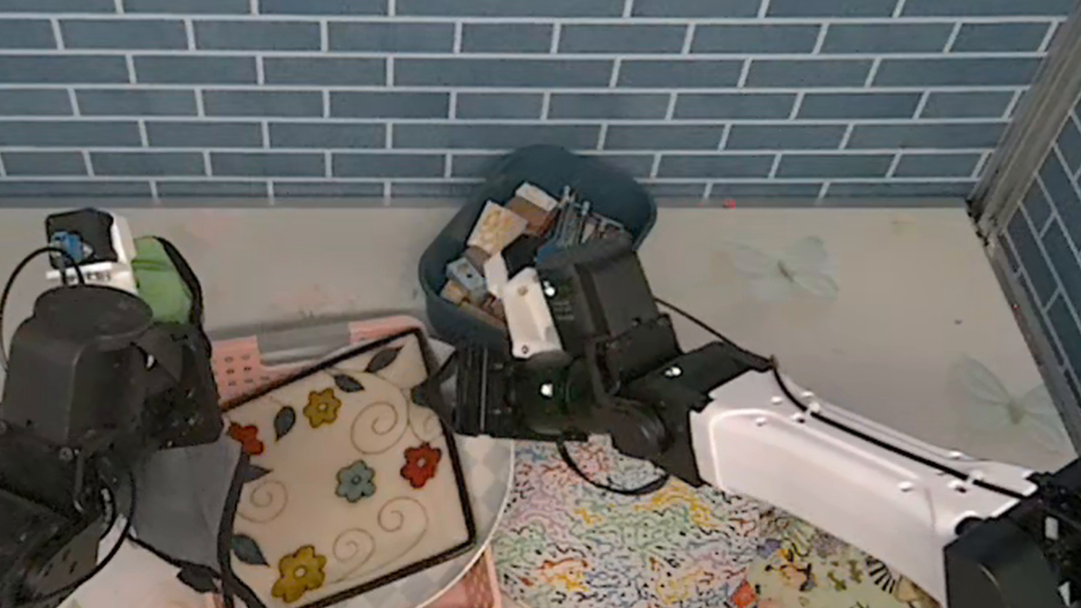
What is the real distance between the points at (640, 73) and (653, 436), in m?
0.548
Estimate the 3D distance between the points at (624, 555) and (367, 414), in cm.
24.0
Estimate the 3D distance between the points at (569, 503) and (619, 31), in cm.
43.2
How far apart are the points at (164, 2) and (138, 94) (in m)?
0.117
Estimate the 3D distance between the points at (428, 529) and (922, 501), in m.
0.426
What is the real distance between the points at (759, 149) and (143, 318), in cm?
83.7
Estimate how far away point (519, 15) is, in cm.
108.6
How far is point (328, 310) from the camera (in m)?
1.147
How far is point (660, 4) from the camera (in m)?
1.086
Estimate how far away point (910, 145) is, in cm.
122.3
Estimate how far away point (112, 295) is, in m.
0.589
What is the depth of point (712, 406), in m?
0.659
